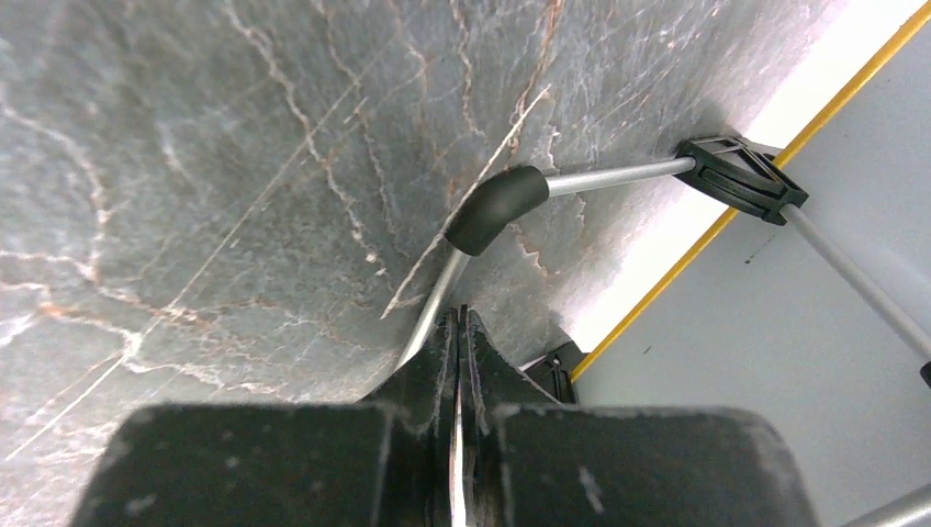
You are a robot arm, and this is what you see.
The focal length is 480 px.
Q: Is the black rubber elbow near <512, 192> less than 3 cm wide from edge to edge? Yes or no?
A: Yes.
Q: Camera directions only: what left/right, up/down and forward/back move takes the thin metal rod near <570, 183> to the black rubber elbow near <512, 192>? I need it in centimeters. Use signs: + is right and up and forward.
A: (-1.8, -0.5, -1.9)
